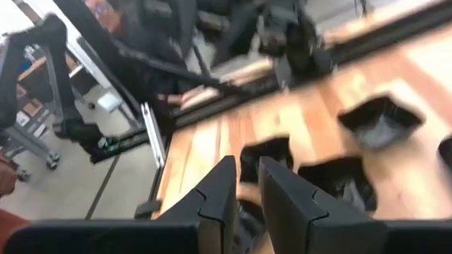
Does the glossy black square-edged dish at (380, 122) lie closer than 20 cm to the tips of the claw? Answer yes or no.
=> no
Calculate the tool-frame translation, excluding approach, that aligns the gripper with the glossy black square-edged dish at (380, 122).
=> right 22.6 cm, then down 8.1 cm
